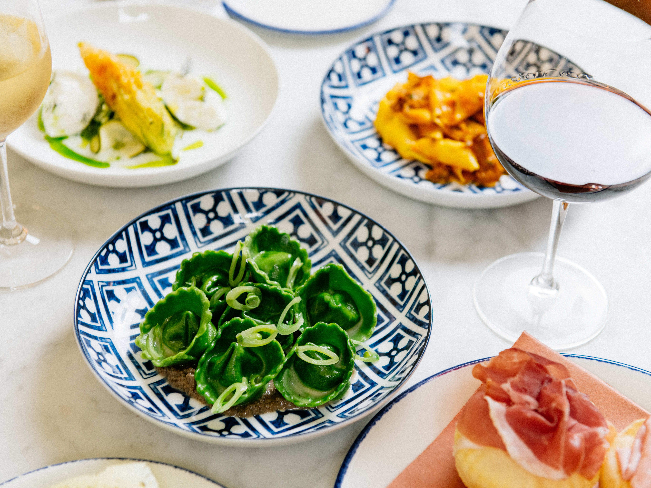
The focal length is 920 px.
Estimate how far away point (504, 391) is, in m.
0.465
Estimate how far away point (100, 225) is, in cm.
63.6
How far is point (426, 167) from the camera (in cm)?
69.1
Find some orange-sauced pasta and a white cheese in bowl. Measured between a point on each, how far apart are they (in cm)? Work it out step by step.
Orange-sauced pasta: at (441, 127), depth ≈ 69.0 cm
White cheese in bowl: at (68, 104), depth ≈ 67.5 cm
Difference in the image plane ≈ 27.6 cm
Depth difference = 69.0 − 67.5 = 1.5 cm
Total distance = √(difference in the image plane² + depth difference²) = √(27.6² + 1.5²) = 27.6 cm
